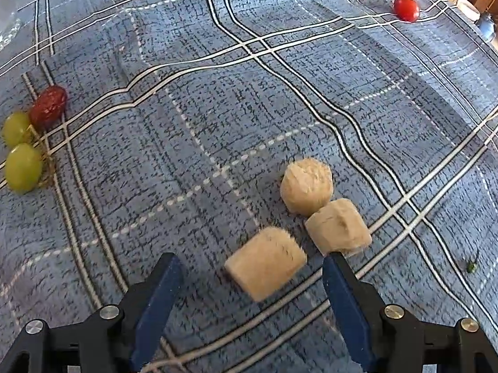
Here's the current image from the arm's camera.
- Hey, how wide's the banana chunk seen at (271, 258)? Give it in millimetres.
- roughly 28 millimetres
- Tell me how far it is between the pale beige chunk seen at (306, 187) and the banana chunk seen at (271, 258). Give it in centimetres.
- approx 3.7 centimetres
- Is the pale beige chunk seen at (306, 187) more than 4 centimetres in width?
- No
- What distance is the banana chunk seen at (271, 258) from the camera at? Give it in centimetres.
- Depth: 10.7 centimetres.
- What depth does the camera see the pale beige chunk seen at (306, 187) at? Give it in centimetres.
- Around 12.5 centimetres.
